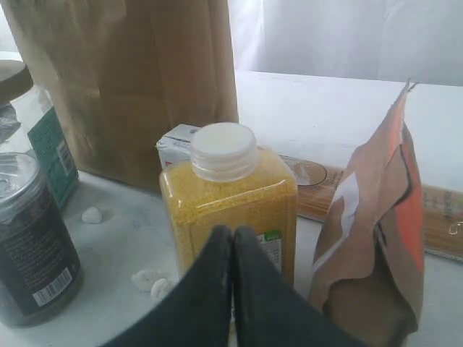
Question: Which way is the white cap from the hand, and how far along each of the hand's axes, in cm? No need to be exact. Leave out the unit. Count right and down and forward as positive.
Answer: (+0, -1, +9)

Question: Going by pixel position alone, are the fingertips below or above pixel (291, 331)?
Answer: above

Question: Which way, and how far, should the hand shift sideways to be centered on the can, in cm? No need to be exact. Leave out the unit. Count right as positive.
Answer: -14

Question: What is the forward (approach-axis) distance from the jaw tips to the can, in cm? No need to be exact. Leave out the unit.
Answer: 13

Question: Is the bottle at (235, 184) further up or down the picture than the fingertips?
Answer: up

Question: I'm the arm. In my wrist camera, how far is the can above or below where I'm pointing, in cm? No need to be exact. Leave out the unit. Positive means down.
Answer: +9

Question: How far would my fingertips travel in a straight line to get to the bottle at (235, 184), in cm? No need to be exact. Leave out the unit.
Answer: 9

